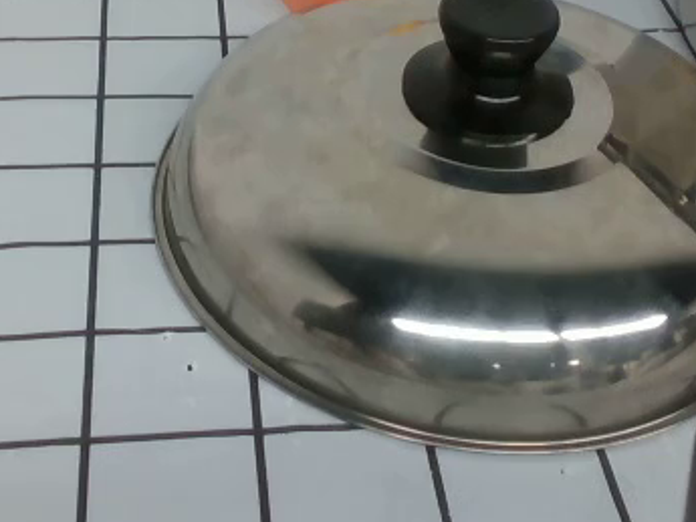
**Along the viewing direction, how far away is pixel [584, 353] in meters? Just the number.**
0.336

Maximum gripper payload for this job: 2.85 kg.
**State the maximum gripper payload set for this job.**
The maximum gripper payload is 2.85 kg.

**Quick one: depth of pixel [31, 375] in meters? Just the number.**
0.356

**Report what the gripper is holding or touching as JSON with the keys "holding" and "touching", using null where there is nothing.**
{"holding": null, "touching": null}

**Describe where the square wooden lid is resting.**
The lid is round and metal, not square and wooden; it's on the white gridded surface.

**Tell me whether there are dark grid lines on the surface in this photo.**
Yes, there are.

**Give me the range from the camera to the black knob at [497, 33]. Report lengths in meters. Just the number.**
0.350

